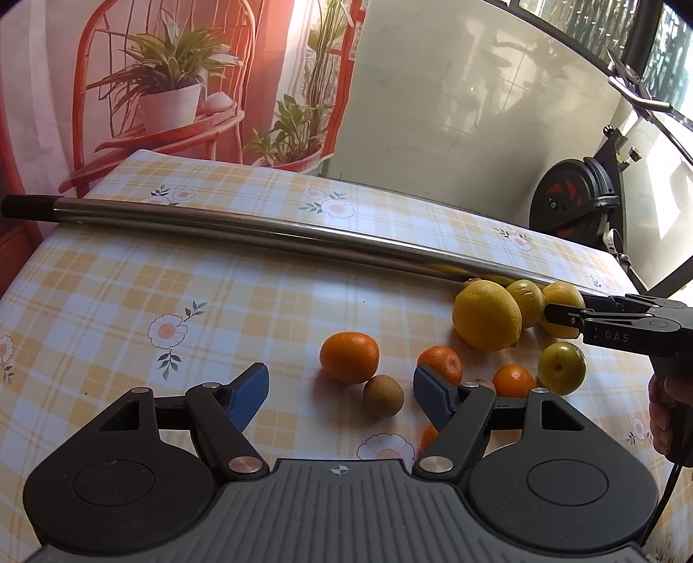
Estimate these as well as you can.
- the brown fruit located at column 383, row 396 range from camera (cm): 19.5
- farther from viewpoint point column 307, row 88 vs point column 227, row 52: point column 307, row 88
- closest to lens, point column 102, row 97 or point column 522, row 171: point column 102, row 97
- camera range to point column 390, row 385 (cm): 19.9
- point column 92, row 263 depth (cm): 23.4
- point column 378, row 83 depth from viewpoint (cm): 105.2
